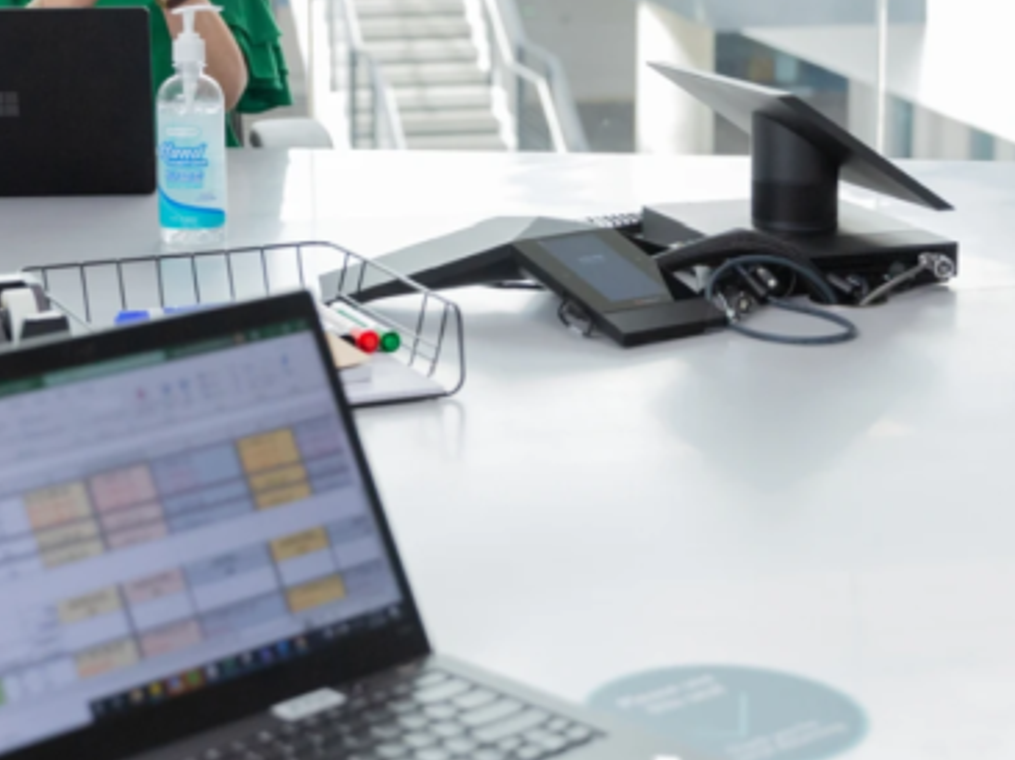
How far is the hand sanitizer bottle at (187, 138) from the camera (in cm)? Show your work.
Edges: (188, 5), (193, 243)
True span across the line of sight ≈ 25.8 cm
Apparent span = sqrt((193 - 188)^2 + (243 - 5)^2) = 238 px
Focal length ≈ 2320 px
Depth = focal length * true span / apparent span = 2320 * 25.8 / 238 = 251.5 cm
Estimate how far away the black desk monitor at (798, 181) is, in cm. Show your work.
Edges: (644, 211), (955, 257)
True span across the line of sight ≈ 30.9 cm
Apparent span = sqrt((955 - 644)^2 + (257 - 211)^2) = 314 px
Depth = focal length * true span / apparent span = 2320 * 30.9 / 314 = 228.3 cm
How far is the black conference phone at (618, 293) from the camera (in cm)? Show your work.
Edges: (512, 246), (725, 323)
True span across the line of sight ≈ 21.1 cm
Apparent span = sqrt((725 - 512)^2 + (323 - 246)^2) = 226 px
Depth = focal length * true span / apparent span = 2320 * 21.1 / 226 = 216.6 cm
